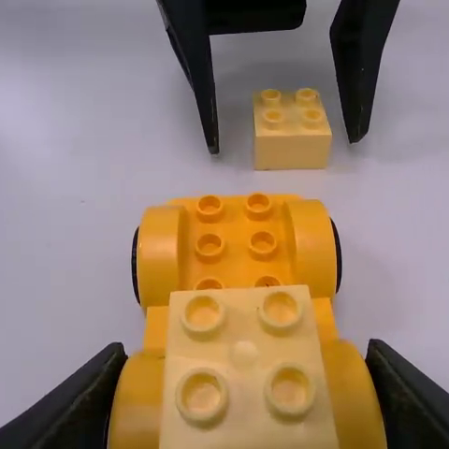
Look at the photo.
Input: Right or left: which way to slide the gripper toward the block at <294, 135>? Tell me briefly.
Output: The block at <294, 135>? right.
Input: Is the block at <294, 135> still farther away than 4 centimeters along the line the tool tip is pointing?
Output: yes
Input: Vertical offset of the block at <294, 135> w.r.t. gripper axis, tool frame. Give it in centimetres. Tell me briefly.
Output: The block at <294, 135> is 4.1 centimeters up.
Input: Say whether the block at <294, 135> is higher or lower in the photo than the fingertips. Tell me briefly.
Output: In the photo, the block at <294, 135> appears higher than the fingertips.
